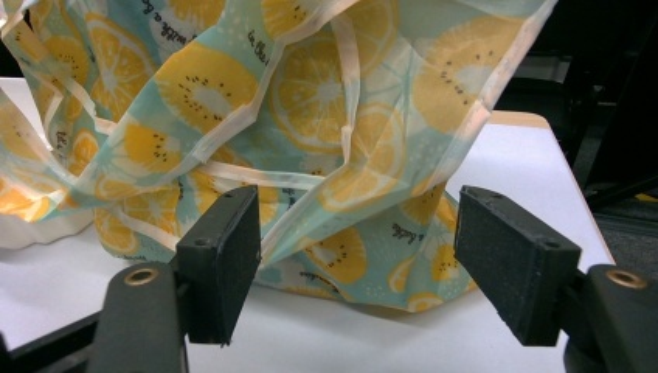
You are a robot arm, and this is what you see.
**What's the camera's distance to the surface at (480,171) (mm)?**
349 millimetres

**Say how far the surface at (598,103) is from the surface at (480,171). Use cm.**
76.8 centimetres

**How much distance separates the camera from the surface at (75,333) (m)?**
0.061 metres

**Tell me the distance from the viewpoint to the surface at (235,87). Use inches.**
5.4 inches

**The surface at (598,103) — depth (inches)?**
33.9 inches

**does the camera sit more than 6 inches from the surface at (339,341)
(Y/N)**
Y

